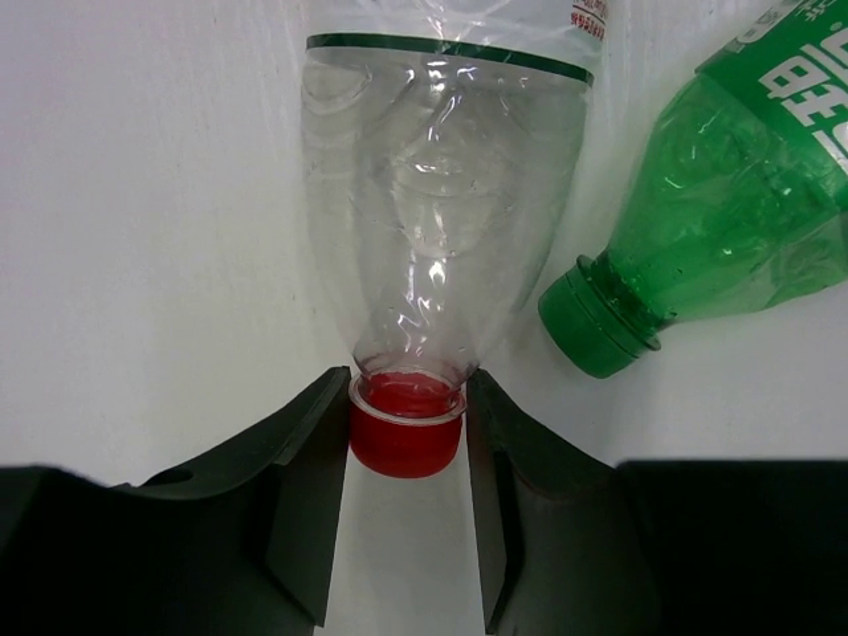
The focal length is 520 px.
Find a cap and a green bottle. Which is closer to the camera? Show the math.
Cap: at (581, 323), depth: about 13.4 cm
Green bottle: at (734, 224), depth: about 11.0 cm
Comparison: 11.0 < 13.4
Answer: green bottle
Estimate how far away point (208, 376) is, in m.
0.179
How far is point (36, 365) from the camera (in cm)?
18.6
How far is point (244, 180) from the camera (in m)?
0.160
